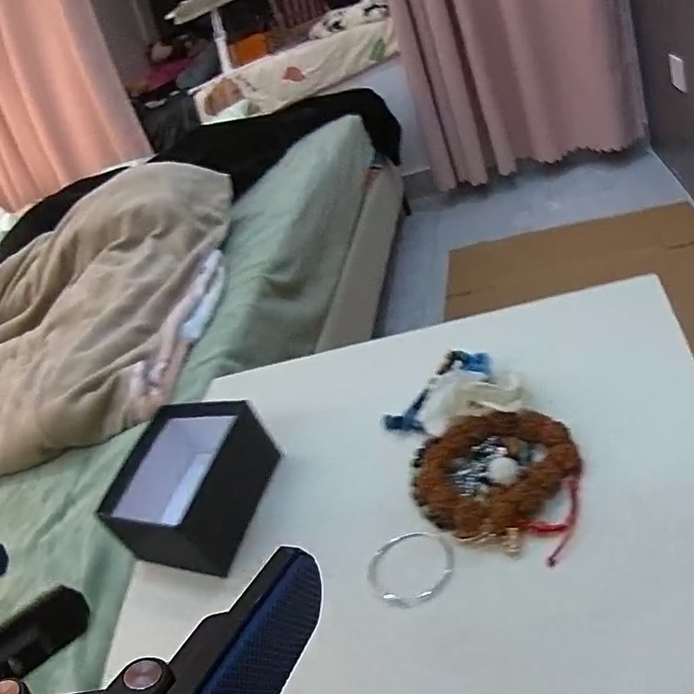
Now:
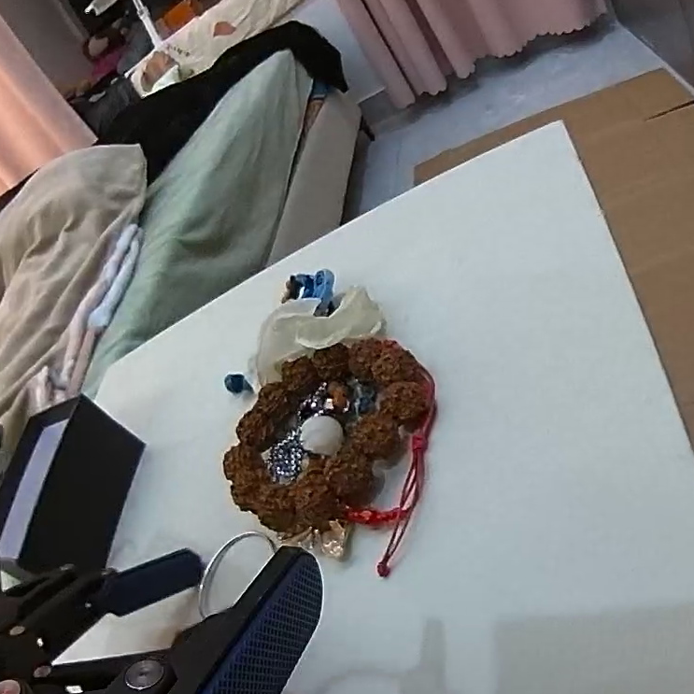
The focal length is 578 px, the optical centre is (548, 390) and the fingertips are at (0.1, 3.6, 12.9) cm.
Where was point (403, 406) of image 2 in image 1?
[568, 460]
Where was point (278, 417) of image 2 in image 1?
[458, 453]
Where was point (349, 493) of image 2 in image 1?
[526, 511]
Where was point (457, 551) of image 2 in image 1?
[606, 553]
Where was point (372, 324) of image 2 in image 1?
[528, 399]
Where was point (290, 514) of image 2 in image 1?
[482, 519]
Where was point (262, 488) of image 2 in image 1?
[460, 500]
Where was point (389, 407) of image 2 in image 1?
[558, 459]
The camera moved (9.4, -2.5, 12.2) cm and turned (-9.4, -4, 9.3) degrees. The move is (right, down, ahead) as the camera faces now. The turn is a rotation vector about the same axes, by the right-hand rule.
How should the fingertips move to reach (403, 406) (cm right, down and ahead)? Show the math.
Match in image 1: (568, 460)
Lens distortion: small
Corrected for the turn = (568, 460) rotated by (9.4, 4, -9.3) degrees = (612, 358)
Shift in x = 612 − 403 = 209 px
Pixels from centre = 612 − 548 = 64 px
Depth = (focal length × move right − pixels from centre × move ahead) ÷ shift = (578 × 9.4 − 64 × 12.2) ÷ 209 = (5433.2 − 780.8) ÷ 209 = 4652.4 ÷ 209 = 22.3 cm
Right of the camera = (x − centre x) × depth ÷ focal length = (403 − 548) × 22.3 ÷ 578 = -5.6 cm
Down from the camera = (y − centre y) × depth ÷ focal length = (406 − 390) × 22.3 ÷ 578 = 0.6 cm
Offset = (right, down, depth) − fingertips = (-5.6, 0.6, 22.3) − (0.1, 3.6, 12.9) = (-5.7, -3.0, 9.4) cm
Is that point where the fingertips would close? no
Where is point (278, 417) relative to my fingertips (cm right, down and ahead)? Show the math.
Match in image 1: (458, 453)
Lens distortion: too large to triangulate
Depth ≈ 24.2 cm
Right of the camera ≈ -12.2 cm
Down from the camera ≈ 1.2 cm
Offset = (right, down, depth) − fingertips = (-12.2, 1.2, 24.2) − (0.1, 3.6, 12.9) = (-12.3, -2.4, 11.3) cm
Is that point where the fingertips would close? no
